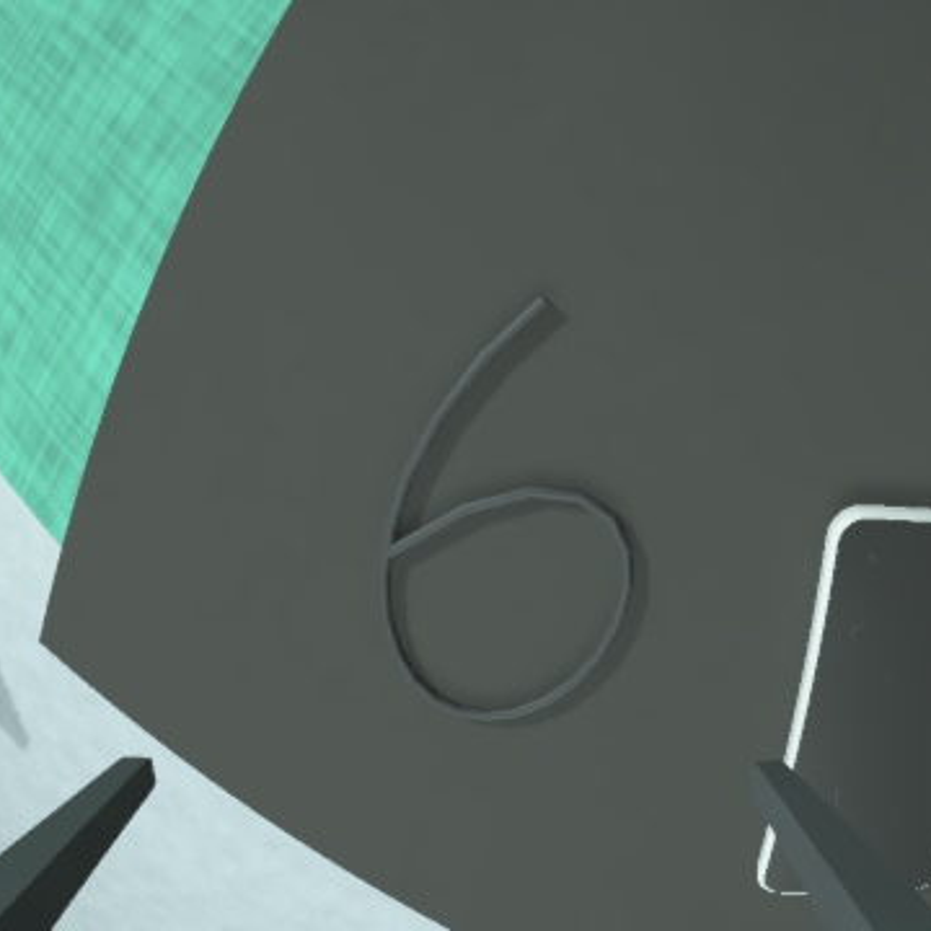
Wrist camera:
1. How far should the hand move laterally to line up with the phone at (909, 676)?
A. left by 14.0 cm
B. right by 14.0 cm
B.
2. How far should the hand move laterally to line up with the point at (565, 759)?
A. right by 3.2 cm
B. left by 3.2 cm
A.
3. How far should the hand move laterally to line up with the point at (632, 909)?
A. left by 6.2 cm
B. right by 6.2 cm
B.
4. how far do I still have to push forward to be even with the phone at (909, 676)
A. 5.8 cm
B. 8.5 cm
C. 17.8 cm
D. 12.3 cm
B.
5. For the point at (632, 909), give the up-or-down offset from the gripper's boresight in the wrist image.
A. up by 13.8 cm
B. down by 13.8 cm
B.
